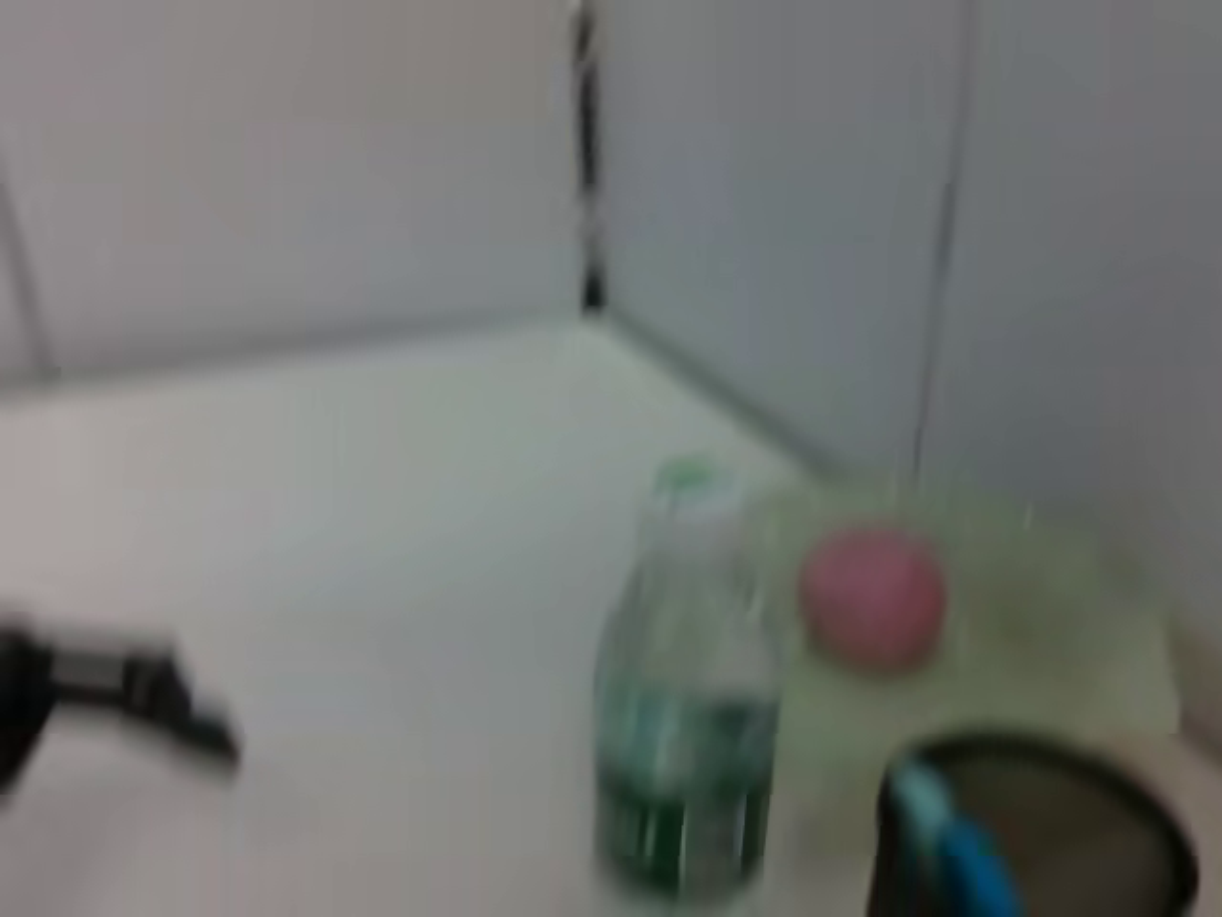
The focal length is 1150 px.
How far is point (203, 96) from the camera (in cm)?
77.6
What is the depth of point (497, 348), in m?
0.88
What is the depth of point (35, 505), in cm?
65.6
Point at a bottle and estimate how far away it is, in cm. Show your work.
Location: (690, 654)
Opposite edges: (596, 680), (779, 680)
Size in pixels = 779 - 596 = 183 px
Real size ≈ 5.6 cm
Distance from the camera = focal length × real size / size in pixels = 1150 × 5.6 / 183 = 35.2 cm
